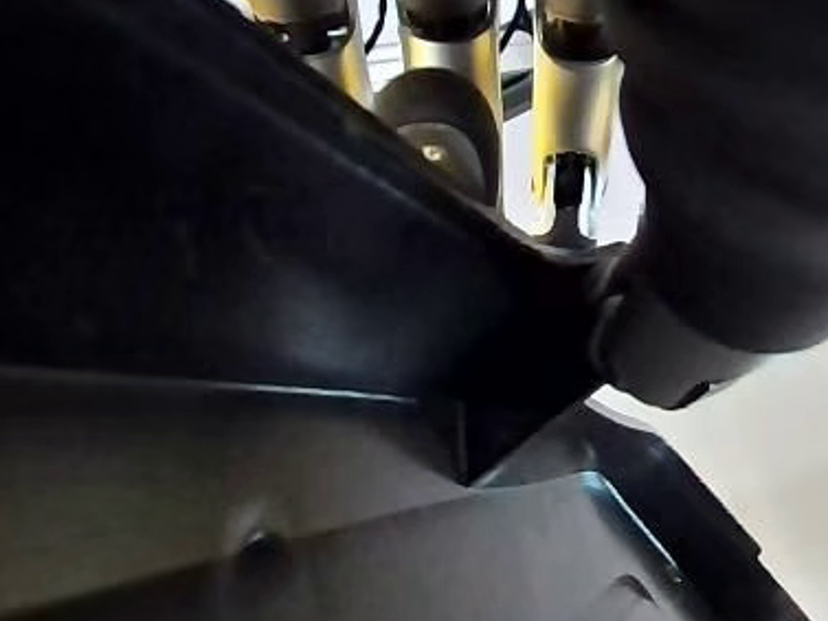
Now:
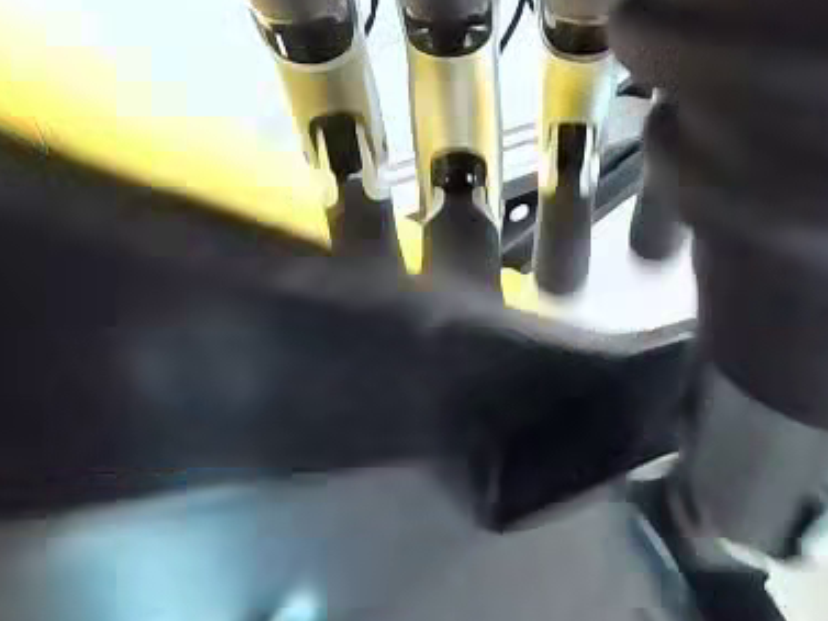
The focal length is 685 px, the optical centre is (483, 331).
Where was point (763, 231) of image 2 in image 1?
on the gripper
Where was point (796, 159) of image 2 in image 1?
on the gripper
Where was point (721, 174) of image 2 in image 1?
on the gripper
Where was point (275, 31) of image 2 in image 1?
on the gripper
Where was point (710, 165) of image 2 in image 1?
on the gripper
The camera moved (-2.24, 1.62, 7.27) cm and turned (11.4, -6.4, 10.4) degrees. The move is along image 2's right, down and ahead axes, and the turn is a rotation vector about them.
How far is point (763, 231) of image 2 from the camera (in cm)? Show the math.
Same point in image 1: it moves with the camera, so can't triangulate
Estimated depth: about 6.7 cm
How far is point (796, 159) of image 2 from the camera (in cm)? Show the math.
Same point in image 1: it moves with the camera, so can't triangulate
Estimated depth: about 6.1 cm
